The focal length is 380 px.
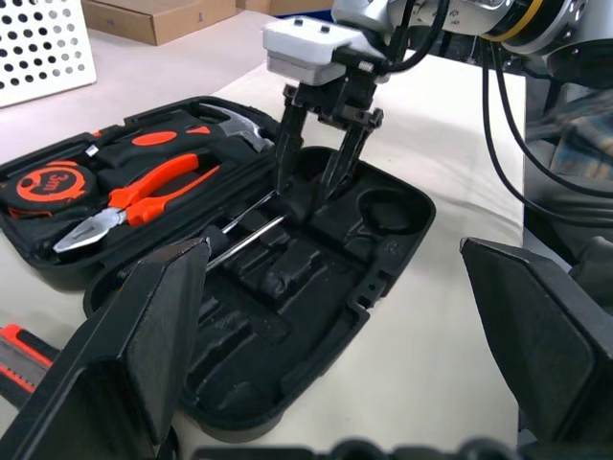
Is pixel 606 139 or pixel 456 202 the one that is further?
pixel 606 139

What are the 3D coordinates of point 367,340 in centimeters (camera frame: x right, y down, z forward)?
(3.8, 6.6, 23.1)

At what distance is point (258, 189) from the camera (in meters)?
0.30

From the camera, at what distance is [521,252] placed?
8.1 cm

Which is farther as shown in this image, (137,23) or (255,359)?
(137,23)

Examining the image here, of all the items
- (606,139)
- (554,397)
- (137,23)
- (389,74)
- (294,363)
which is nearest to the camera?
(554,397)

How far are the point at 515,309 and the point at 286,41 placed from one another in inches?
7.96

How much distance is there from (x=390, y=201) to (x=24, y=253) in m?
0.26

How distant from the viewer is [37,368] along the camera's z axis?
0.18m

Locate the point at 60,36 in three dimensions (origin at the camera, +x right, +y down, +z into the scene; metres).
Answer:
(-0.266, -0.213, 0.406)

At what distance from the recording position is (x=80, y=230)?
0.794 feet

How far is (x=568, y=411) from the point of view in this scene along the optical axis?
63 mm

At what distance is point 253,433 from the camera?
0.18 metres

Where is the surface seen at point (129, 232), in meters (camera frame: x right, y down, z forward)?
(-0.114, 0.000, 0.244)

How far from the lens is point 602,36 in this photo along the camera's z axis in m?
0.27

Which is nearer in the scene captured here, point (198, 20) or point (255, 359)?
point (255, 359)

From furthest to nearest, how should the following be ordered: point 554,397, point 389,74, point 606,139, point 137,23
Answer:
point 606,139 > point 137,23 > point 389,74 > point 554,397

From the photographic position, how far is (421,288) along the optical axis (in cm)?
26.7

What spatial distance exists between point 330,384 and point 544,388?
0.500ft

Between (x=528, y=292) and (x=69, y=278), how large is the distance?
0.780 feet

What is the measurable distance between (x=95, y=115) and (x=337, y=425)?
15.13 inches

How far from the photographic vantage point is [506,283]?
81 mm
